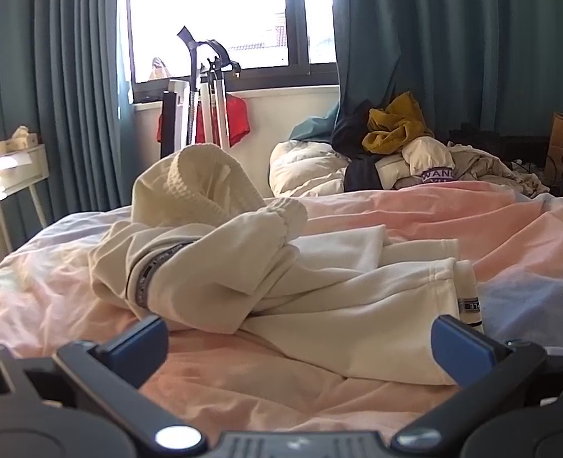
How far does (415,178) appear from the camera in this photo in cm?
129.8

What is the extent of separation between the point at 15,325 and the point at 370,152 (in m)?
1.240

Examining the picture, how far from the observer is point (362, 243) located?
22.44 inches

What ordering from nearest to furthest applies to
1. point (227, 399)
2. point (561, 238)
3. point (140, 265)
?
1. point (227, 399)
2. point (140, 265)
3. point (561, 238)

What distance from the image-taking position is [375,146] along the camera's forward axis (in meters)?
1.393

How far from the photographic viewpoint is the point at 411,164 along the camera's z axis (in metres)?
1.315

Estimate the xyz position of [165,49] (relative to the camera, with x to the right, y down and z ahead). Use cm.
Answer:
(-61.1, -92.6, 194.3)

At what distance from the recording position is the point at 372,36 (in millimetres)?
1594

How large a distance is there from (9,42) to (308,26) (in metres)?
1.660

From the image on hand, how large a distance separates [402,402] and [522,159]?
1.734 m

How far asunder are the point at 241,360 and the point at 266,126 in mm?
1594

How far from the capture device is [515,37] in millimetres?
1568

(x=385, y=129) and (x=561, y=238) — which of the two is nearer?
(x=561, y=238)

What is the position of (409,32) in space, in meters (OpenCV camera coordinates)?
(0.558, -0.869, 1.612)

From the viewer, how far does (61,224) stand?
0.845m

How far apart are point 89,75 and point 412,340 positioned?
6.576 feet

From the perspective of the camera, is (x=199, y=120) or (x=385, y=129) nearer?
(x=385, y=129)

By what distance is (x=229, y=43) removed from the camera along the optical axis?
1.932 m

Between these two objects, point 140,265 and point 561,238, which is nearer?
point 140,265

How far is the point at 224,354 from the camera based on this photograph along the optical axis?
1.402 ft

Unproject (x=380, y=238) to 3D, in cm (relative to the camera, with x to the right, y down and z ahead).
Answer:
(13.9, 1.4, 57.0)

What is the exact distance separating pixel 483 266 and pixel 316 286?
0.277m

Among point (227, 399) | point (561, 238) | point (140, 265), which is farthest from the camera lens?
point (561, 238)
